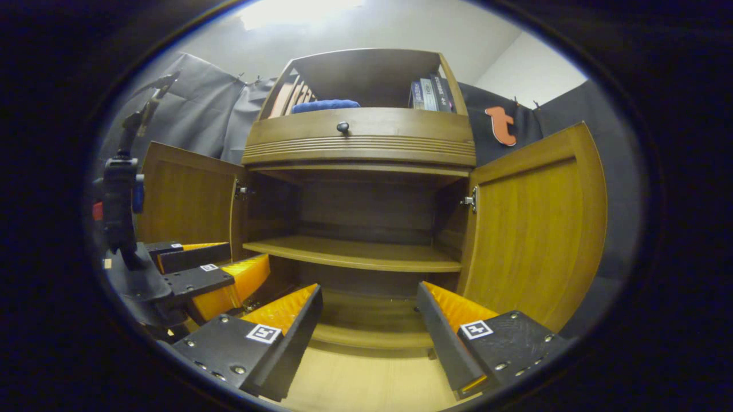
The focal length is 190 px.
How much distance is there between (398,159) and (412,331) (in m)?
0.555

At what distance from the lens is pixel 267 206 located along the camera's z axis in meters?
0.497

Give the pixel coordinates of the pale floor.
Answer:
(367,383)

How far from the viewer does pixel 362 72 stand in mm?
584

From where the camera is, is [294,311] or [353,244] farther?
[353,244]

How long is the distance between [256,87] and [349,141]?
3.206 ft

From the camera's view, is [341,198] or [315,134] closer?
[315,134]

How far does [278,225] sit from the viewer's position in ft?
1.868

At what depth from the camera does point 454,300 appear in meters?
0.106

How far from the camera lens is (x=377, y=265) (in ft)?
1.193

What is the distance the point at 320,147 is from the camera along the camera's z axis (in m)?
0.354

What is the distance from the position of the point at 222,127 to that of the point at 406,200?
3.021 ft

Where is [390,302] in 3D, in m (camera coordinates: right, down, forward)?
(0.096, 0.434, 0.673)

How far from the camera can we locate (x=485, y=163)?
2.349 feet

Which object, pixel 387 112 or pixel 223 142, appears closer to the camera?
pixel 387 112

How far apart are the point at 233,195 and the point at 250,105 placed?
0.772 meters

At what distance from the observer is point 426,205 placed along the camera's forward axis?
0.703 metres

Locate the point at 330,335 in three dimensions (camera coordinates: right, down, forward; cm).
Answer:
(-10.7, 41.1, 40.8)
